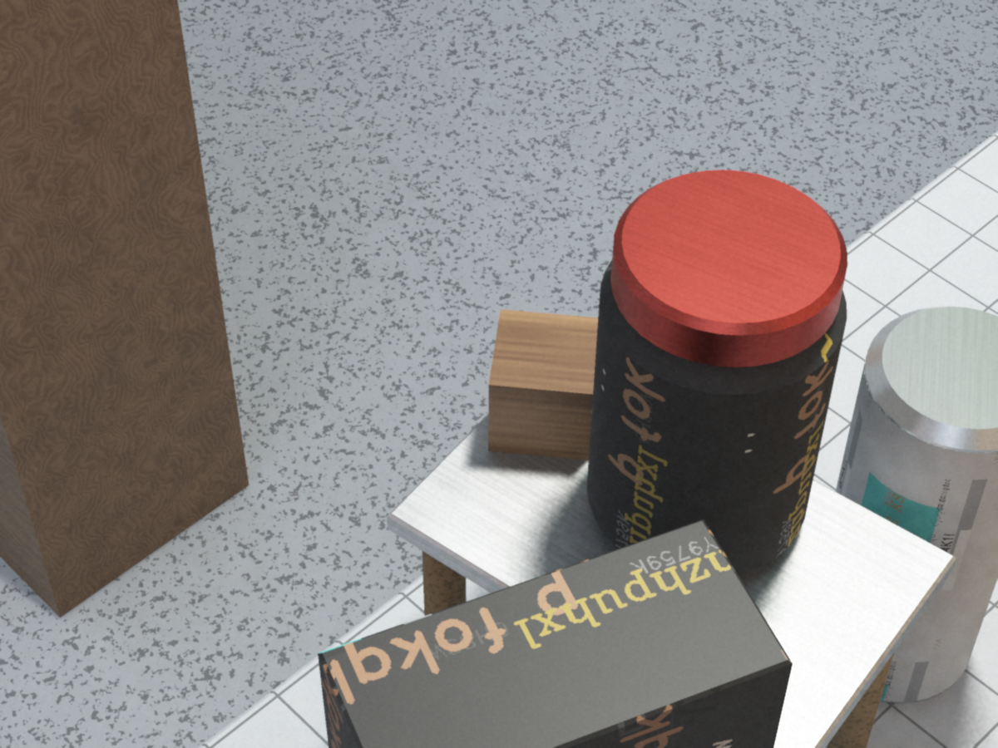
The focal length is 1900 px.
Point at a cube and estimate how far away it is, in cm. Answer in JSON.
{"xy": [542, 385], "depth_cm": 51.9}
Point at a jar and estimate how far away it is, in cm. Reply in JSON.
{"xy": [715, 362], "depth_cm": 44.4}
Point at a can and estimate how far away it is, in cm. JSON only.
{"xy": [932, 474], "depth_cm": 51.5}
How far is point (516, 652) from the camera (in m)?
0.393
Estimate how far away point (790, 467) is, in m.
0.479
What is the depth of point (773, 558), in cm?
50.8
